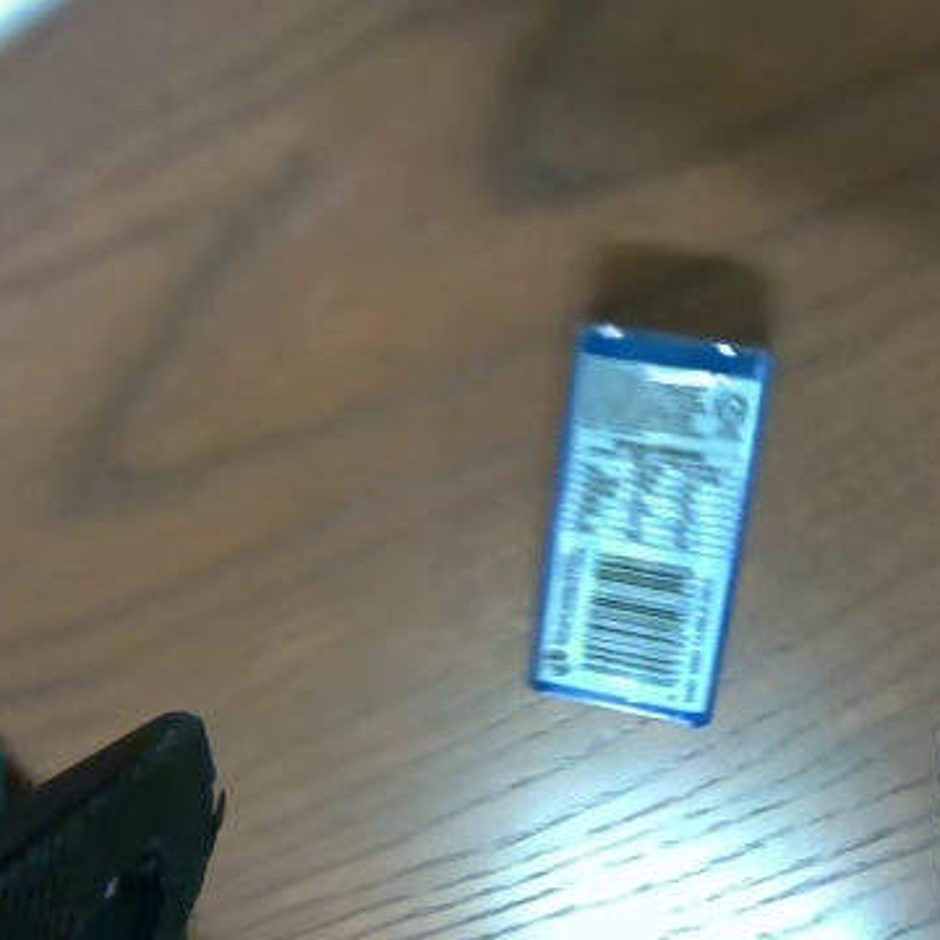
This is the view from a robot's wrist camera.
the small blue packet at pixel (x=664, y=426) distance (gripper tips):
8.3 centimeters.
